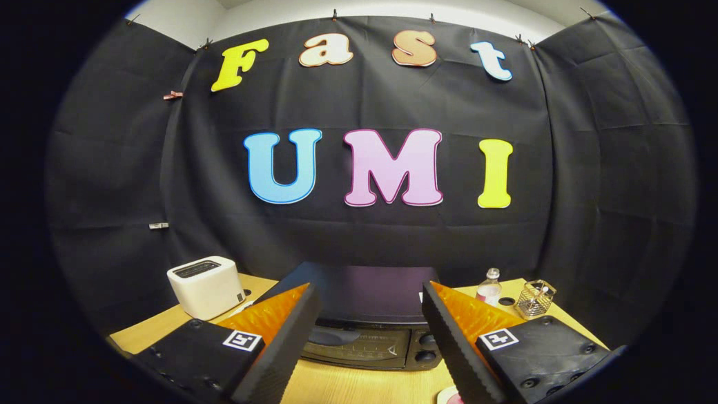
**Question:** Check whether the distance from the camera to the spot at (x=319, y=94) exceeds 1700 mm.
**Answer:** No.

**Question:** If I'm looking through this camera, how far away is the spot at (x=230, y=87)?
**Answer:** The distance from the camera to the spot at (x=230, y=87) is 798 mm.

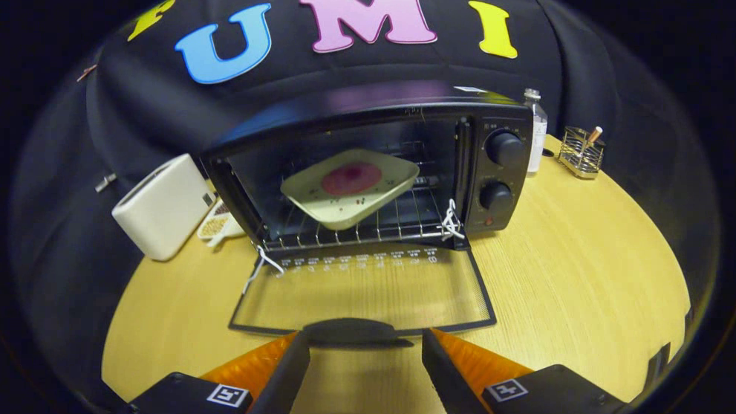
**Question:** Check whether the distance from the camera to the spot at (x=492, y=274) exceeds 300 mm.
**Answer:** No.

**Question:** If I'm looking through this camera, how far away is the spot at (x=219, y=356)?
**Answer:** The distance from the camera to the spot at (x=219, y=356) is 188 mm.

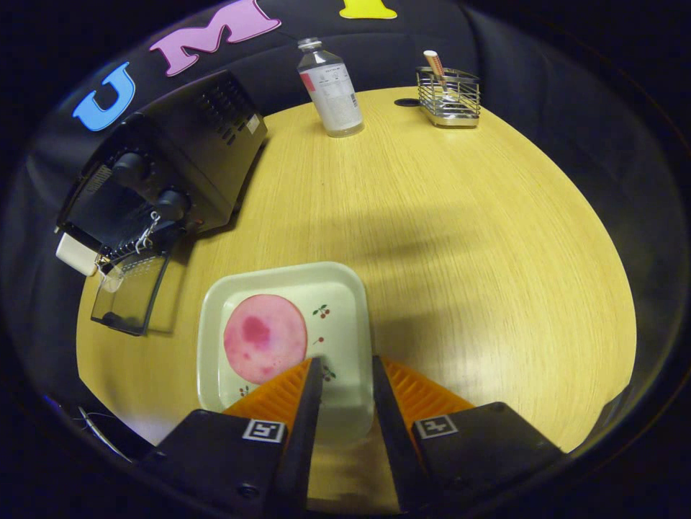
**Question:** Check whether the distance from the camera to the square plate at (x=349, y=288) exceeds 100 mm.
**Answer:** Yes.

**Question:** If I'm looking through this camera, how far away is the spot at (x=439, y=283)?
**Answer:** The distance from the camera to the spot at (x=439, y=283) is 167 mm.

